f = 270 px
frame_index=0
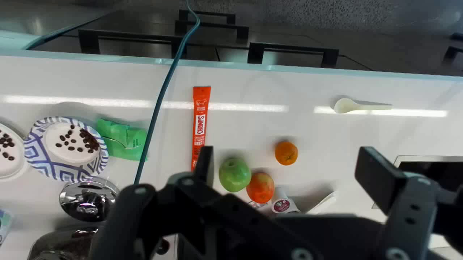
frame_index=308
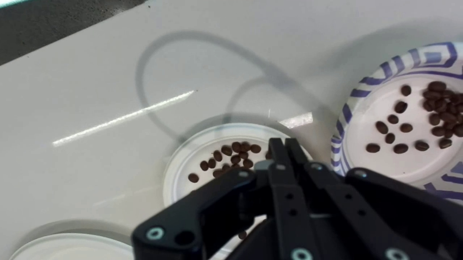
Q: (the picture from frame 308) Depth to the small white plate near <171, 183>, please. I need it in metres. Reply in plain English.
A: Maybe 0.247 metres.
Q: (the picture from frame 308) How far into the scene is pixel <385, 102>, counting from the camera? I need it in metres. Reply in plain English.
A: Somewhere near 0.217 metres.
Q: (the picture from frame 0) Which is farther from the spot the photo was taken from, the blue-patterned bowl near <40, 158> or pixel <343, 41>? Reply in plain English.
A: My answer is pixel <343, 41>.
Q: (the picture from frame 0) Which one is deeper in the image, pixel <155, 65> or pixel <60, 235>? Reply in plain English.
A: Pixel <60, 235> is further.
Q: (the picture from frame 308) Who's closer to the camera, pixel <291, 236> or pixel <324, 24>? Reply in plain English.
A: Going with pixel <291, 236>.
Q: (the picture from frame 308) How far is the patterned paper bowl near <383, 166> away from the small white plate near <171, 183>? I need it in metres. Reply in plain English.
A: I'd say 0.192 metres.
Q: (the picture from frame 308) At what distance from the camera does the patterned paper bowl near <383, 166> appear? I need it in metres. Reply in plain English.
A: About 0.236 metres from the camera.
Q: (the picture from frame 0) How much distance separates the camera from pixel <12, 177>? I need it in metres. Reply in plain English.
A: Approximately 0.542 metres.
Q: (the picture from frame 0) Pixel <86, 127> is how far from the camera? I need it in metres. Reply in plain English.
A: It's roughly 0.483 metres from the lens.
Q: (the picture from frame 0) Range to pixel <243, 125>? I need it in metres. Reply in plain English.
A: Close to 0.567 metres.
